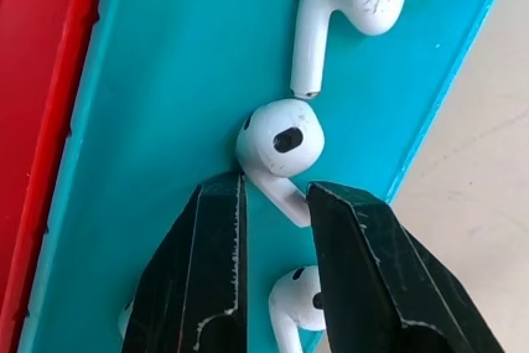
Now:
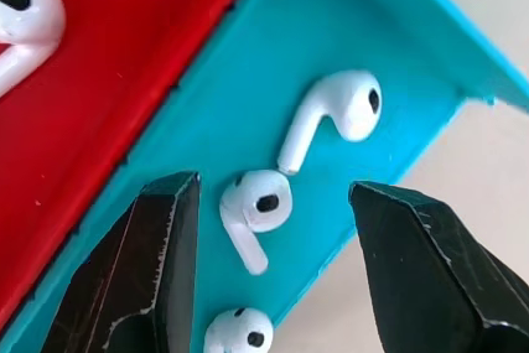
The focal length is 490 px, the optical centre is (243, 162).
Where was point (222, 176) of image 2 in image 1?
[230, 122]
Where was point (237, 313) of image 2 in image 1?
[295, 276]
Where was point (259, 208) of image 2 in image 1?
[279, 149]
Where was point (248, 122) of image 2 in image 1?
[241, 46]
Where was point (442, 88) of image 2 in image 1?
out of view
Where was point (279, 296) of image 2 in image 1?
hidden
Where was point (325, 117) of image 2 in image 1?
[334, 13]
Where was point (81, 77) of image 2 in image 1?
[24, 47]
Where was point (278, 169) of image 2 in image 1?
[293, 95]
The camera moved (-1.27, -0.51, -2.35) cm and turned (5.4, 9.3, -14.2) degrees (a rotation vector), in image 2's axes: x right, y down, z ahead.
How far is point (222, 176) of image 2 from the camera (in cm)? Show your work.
Same point in image 1: (230, 122)
Lens distortion: small
With the camera's turn undone = (230, 122) rotated by (-5.4, -9.3, 14.2) degrees = (155, 156)
Parallax in x = 155 − 222 = -67 px
Pixels from centre = 155 − 243 = -88 px
Depth = (focal length × move right − pixels from centre × move ahead) ÷ parallax = (490 × (-1.27) − (-88) × (-2.35)) ÷ (-67) = (-622.3 − 206.8) ÷ (-67) = -829.1 ÷ (-67) = 12.4 cm
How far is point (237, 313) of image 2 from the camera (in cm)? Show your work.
Same point in image 1: (295, 276)
Lens distortion: small
With the camera's turn undone = (295, 276) rotated by (-5.4, -9.3, 14.2) degrees = (180, 325)
Parallax in x = 180 − 237 = -57 px
Pixels from centre = 180 − 243 = -63 px
Depth = (focal length × move right − pixels from centre × move ahead) ÷ parallax = (490 × (-1.27) − (-63) × (-2.35)) ÷ (-57) = (-622.3 − 148.05) ÷ (-57) = -770.35 ÷ (-57) = 13.5 cm
